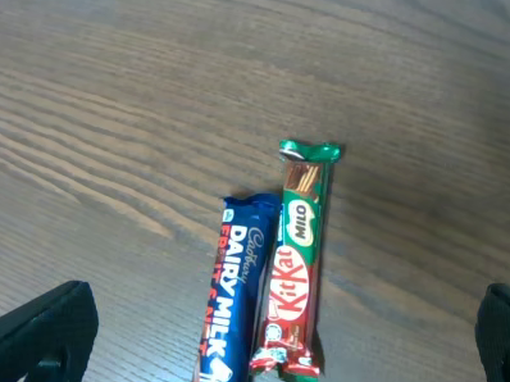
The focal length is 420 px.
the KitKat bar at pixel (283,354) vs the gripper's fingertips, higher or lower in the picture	lower
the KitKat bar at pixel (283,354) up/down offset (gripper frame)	0.126 m down
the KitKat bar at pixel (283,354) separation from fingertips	0.153 m
